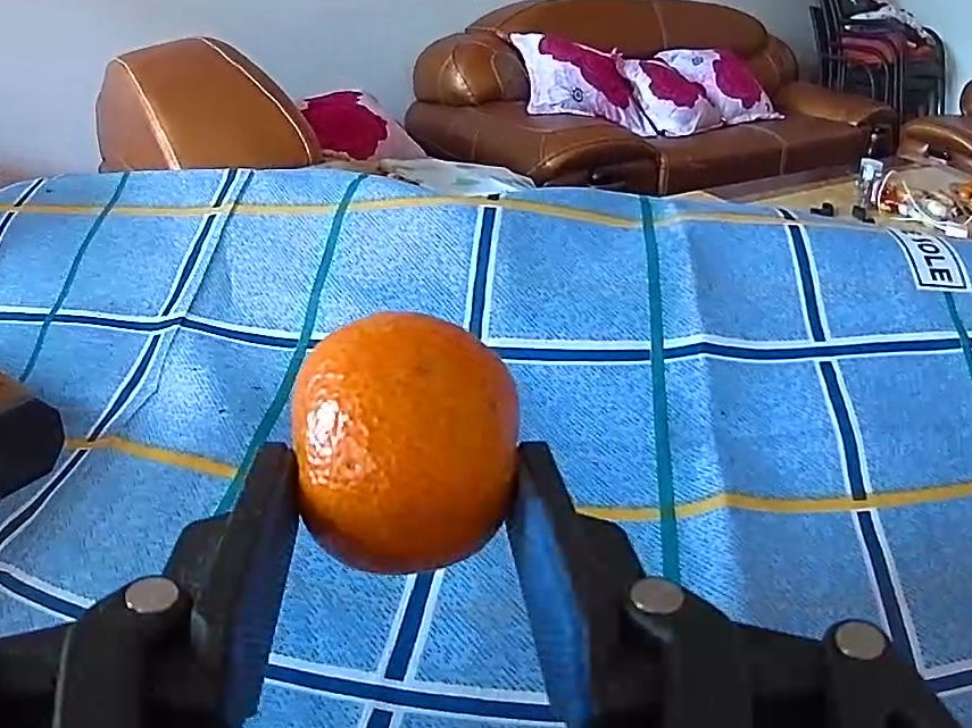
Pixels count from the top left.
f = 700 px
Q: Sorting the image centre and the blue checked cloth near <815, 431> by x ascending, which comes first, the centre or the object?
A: the centre
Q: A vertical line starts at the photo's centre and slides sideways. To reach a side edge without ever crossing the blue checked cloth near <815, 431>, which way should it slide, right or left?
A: left
